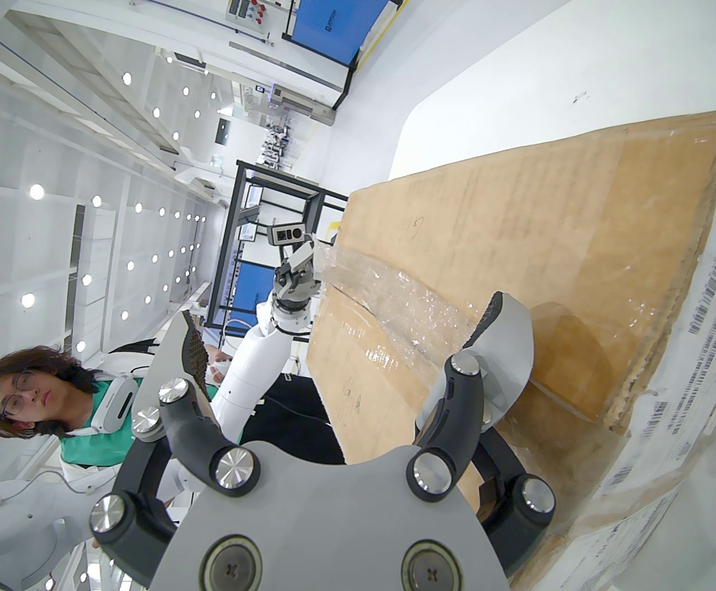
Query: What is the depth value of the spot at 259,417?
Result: 33.3 in
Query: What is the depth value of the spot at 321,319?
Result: 13.3 in
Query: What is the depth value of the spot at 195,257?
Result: 215.6 in
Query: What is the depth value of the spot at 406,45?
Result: 91.0 in
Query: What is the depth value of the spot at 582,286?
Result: 3.7 in
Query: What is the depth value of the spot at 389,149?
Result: 90.4 in
